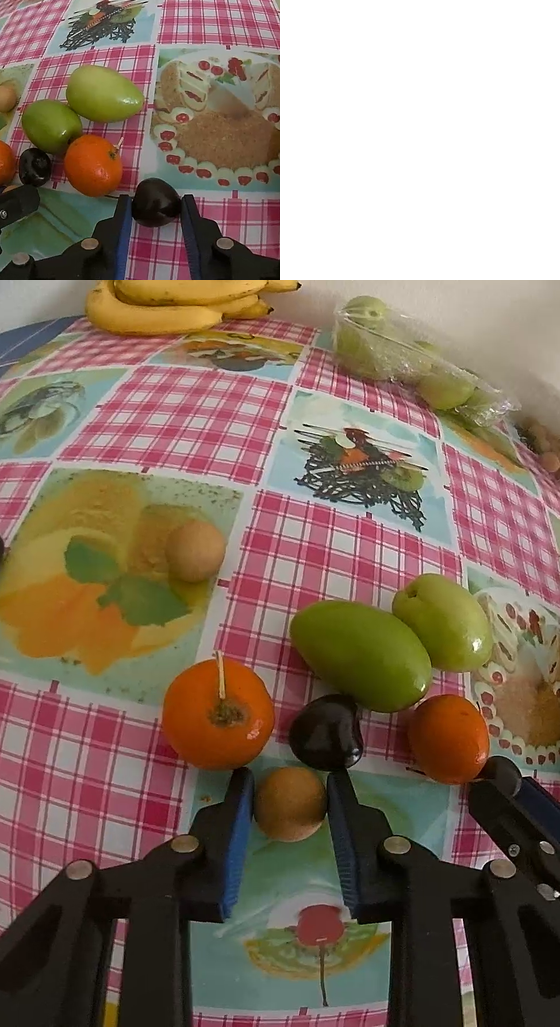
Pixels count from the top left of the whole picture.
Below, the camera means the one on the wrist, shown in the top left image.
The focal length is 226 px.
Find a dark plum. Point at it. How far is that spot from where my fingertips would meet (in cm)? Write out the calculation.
Where the fingertips would meet: pixel (155, 205), depth ≈ 12.9 cm
Dark plum: pixel (155, 204), depth ≈ 11.5 cm
Ahead = object depth - fingertip depth = 11.5 - 12.9 = -1.4 cm
Right of the fingertips ≈ 0.0 cm
Down from the fingertips ≈ -0.5 cm
Straight-line distance = sqrt(ahead^2 + right^2 + down^2) = sqrt((-1.4)^2 + 0.0^2 + (-0.5)^2) = 1.5 cm
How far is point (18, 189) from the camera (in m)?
0.123
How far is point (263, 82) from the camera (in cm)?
15.3
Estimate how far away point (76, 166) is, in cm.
12.0
